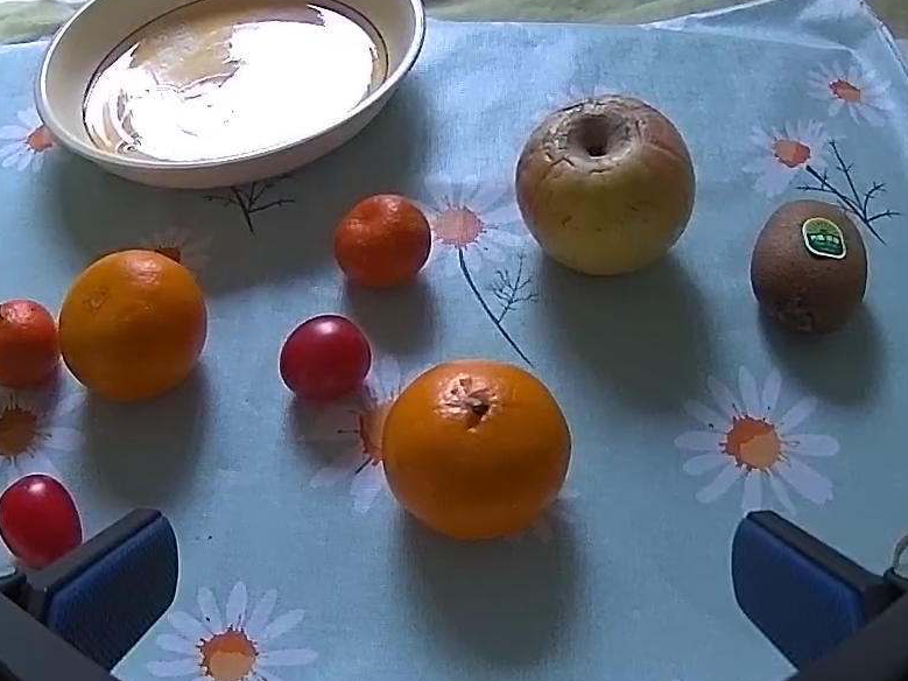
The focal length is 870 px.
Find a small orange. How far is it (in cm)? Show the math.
Location: (478, 440)
Endpoints: (382, 450), (569, 450)
Span in the image = 569 - 382 = 187 px
True span ≈ 6.0 cm
Distance from the camera = focal length × true span / span in the image = 870 × 6.0 / 187 = 27.9 cm
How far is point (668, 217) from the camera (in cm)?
32.6
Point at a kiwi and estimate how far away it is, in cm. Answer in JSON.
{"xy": [808, 250], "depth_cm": 32.7}
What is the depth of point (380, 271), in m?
0.35
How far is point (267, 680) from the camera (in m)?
0.26
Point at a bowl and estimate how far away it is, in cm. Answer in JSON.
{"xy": [232, 61], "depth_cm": 44.9}
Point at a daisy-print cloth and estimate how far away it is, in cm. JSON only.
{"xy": [322, 624], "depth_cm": 27.6}
